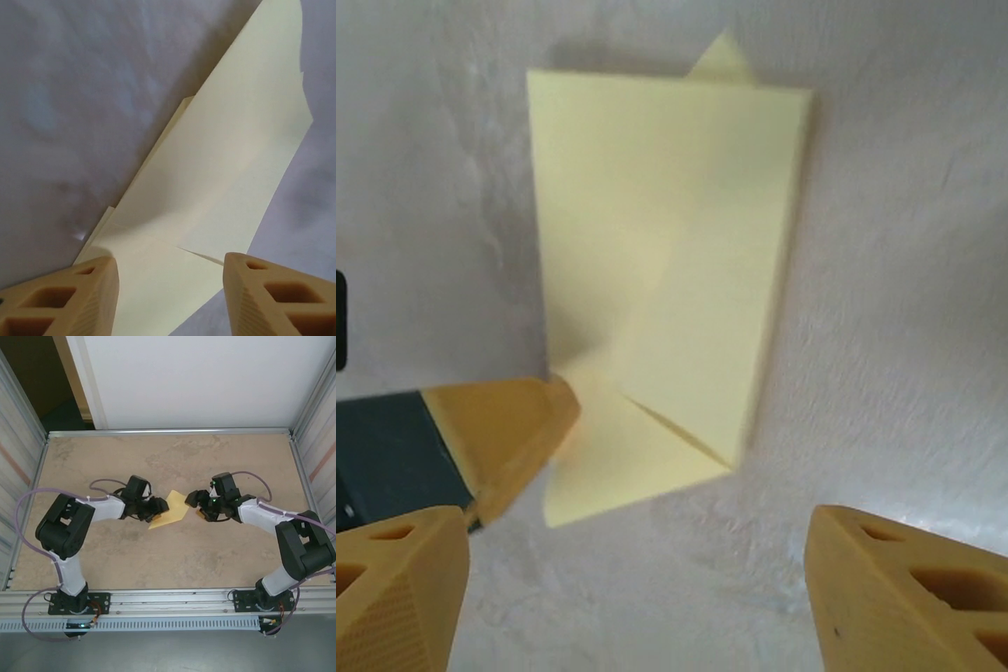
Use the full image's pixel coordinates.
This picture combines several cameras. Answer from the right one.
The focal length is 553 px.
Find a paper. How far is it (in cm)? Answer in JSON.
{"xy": [667, 239], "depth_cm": 16.5}
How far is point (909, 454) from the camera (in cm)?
12.7
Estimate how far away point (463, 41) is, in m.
0.217
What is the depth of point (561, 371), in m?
0.226
